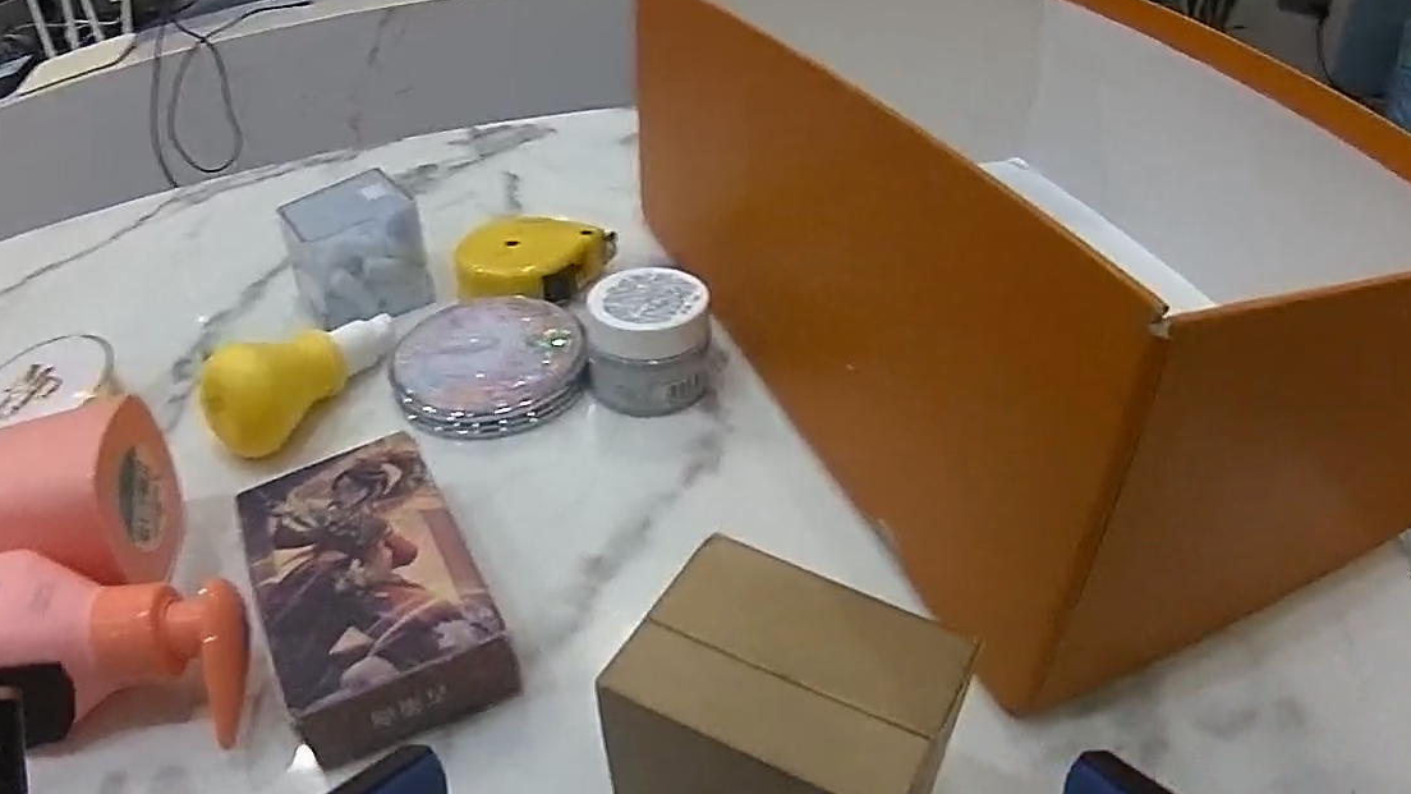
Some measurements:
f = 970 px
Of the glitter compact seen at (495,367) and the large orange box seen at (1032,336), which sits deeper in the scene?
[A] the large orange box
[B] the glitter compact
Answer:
[B]
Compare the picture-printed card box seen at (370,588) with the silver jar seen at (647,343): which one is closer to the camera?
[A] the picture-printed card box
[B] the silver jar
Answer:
[A]
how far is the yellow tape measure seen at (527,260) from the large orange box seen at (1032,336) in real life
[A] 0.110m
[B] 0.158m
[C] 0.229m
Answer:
[C]
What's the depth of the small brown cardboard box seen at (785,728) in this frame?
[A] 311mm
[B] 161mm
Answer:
[B]
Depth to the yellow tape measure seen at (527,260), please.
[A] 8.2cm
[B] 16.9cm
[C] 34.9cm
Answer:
[C]
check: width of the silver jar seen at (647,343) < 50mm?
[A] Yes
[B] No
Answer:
[A]
